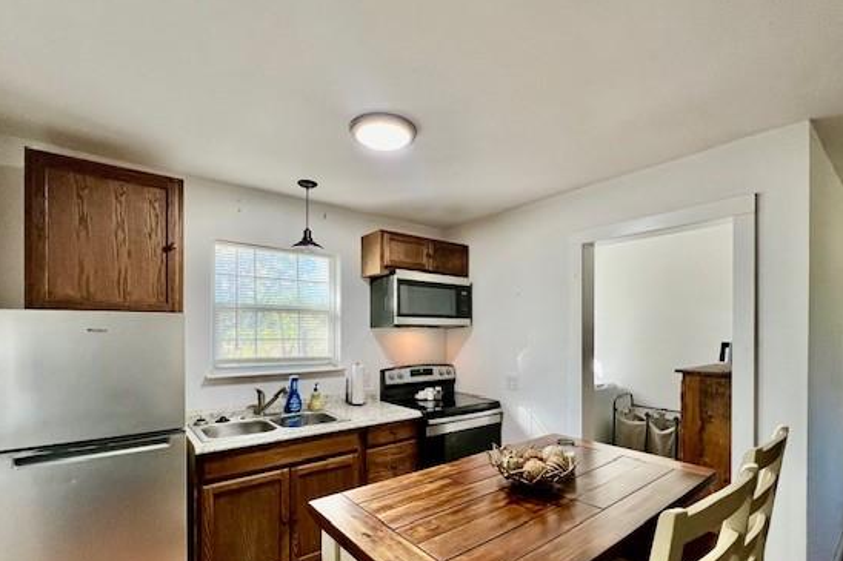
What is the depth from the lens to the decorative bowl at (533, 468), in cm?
153.1
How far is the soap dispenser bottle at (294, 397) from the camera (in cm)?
289.6
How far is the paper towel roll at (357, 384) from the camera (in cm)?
319.5
